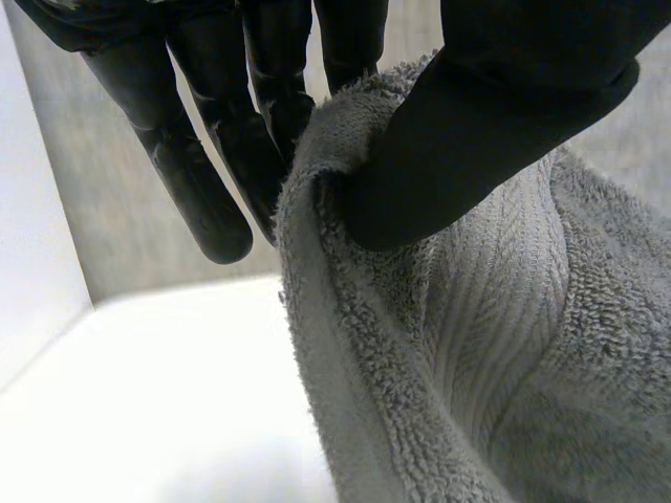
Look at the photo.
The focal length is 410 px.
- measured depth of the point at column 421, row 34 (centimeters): 64.3
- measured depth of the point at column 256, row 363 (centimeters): 44.2
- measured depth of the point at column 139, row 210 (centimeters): 65.3
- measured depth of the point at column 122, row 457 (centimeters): 32.4
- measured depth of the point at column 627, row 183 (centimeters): 77.5
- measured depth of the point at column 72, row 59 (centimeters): 58.4
